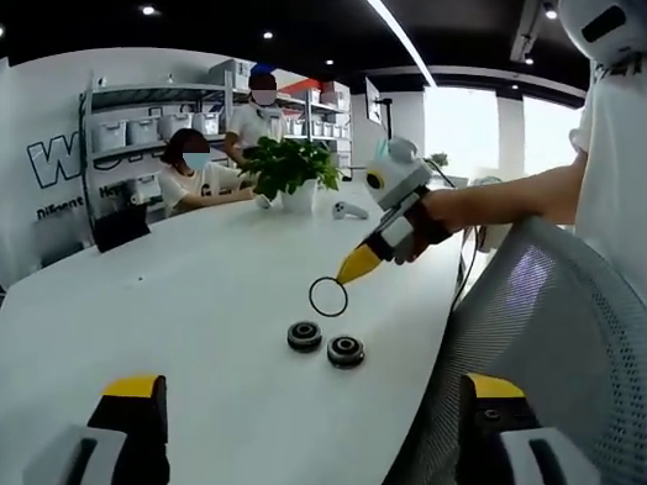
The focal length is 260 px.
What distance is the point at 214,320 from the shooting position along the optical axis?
35.7cm

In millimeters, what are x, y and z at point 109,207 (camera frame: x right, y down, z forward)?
(-2090, -384, 1903)

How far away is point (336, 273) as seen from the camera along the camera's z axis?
0.50m

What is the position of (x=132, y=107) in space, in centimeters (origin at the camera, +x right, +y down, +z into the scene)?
(-197.0, -145.2, 190.6)

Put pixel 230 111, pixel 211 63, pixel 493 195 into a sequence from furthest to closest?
pixel 211 63
pixel 230 111
pixel 493 195

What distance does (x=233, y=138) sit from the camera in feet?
5.28

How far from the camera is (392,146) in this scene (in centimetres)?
29.8

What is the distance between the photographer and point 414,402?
8.43 inches

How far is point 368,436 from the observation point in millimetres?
183

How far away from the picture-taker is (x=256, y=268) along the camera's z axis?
53.0cm

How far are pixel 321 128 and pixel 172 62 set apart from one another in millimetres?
2652

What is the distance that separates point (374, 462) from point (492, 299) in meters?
0.24

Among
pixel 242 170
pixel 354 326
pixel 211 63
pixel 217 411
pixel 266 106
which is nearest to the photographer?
pixel 217 411

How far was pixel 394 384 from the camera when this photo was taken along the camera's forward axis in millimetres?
241

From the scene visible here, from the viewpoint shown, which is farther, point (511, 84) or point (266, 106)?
point (511, 84)

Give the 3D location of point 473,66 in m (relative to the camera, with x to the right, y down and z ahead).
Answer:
(2.751, -3.338, 3.407)

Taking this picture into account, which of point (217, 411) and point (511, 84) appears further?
point (511, 84)

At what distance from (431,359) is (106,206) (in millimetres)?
2807

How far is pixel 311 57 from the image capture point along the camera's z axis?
3.92m

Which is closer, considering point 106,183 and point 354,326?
point 354,326

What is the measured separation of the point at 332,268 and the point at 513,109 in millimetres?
6114

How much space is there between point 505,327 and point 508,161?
5826 millimetres

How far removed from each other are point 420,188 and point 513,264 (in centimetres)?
15.5
